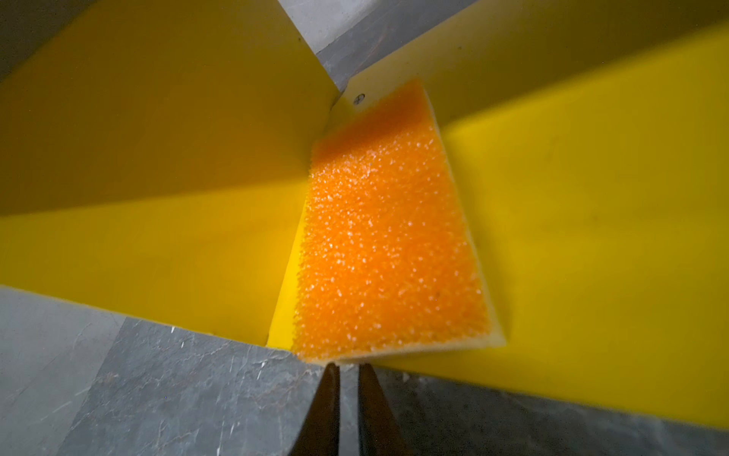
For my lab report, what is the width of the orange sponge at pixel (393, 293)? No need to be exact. About 7 centimetres across.
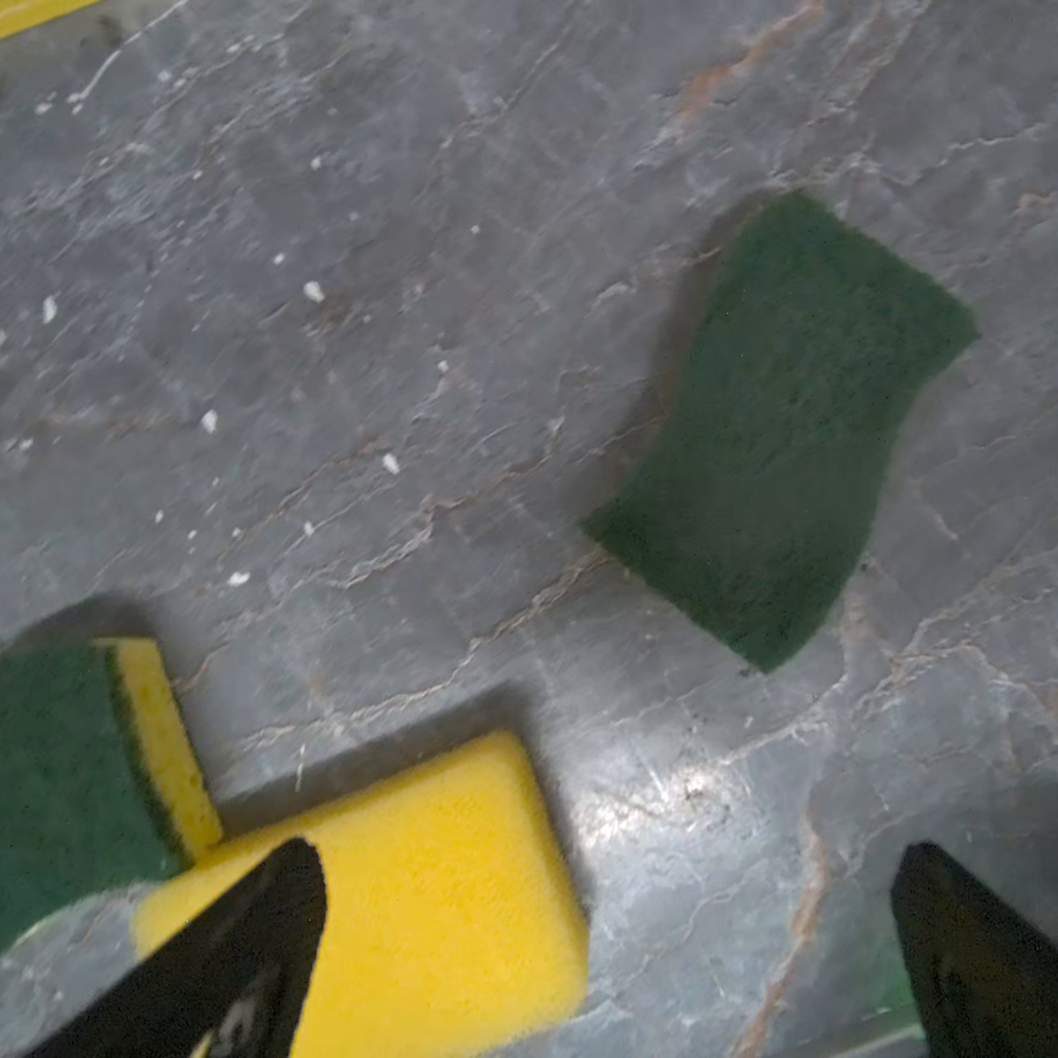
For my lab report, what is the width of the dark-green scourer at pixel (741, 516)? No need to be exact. About 6 centimetres across.
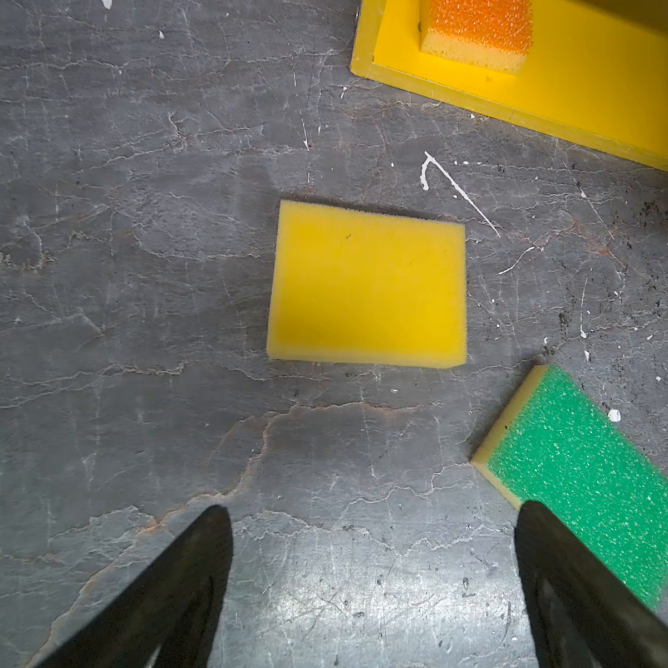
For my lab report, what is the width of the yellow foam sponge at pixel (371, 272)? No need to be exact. About 10 centimetres across.
